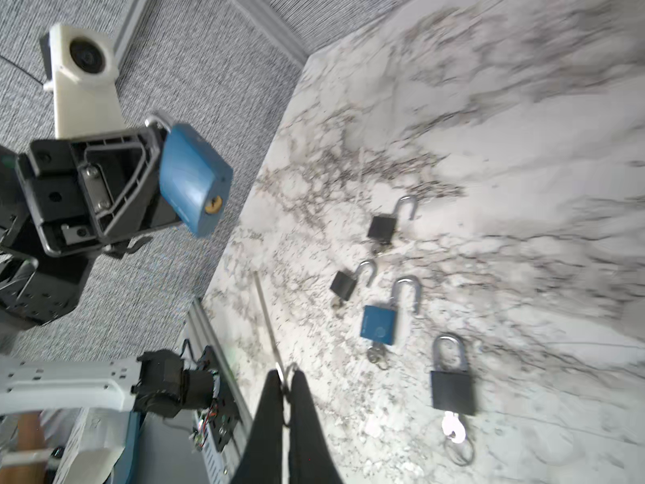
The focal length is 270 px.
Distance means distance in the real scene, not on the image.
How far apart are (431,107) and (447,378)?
304 mm

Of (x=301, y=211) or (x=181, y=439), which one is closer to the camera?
(x=301, y=211)

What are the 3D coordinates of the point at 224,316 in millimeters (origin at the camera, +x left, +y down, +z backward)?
(223, 156, -591)

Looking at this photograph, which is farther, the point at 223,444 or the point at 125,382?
the point at 223,444

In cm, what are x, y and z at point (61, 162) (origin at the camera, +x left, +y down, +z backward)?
(16.8, -4.8, -15.3)

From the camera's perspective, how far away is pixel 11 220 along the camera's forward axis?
0.629ft

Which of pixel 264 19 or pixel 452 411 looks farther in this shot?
pixel 264 19

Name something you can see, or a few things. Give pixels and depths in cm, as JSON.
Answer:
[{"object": "brass keyhole", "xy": [212, 206], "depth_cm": 13.2}, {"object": "spare key", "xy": [454, 427], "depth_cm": 24.5}]

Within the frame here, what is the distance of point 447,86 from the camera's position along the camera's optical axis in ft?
1.194

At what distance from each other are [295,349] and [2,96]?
712mm

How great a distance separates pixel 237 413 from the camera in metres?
0.441

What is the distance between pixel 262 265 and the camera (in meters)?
0.550

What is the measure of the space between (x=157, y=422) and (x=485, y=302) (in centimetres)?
79.8

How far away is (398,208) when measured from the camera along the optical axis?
35.5 centimetres

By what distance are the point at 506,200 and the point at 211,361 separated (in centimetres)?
56.0

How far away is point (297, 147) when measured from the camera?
60.6 cm

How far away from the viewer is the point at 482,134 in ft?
1.018

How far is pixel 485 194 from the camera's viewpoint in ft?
0.945
